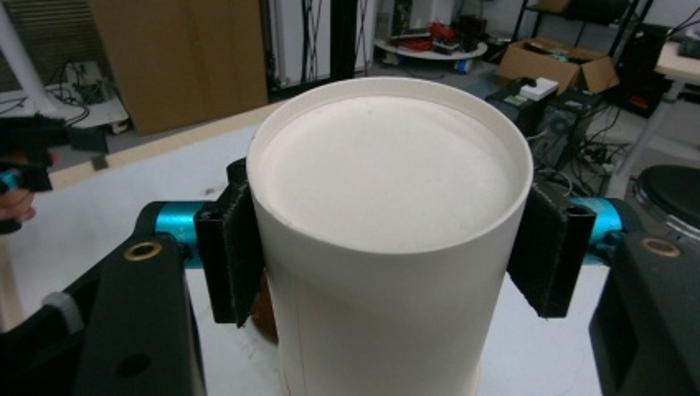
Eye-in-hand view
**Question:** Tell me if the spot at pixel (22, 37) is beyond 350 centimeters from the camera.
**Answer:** no

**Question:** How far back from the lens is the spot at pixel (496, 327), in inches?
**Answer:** 14

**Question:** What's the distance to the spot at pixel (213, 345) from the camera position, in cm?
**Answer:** 33

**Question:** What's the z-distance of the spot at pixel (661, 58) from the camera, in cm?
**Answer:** 109

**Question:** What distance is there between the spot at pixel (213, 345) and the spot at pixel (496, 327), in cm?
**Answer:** 27

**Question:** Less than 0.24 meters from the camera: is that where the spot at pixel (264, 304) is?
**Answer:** no

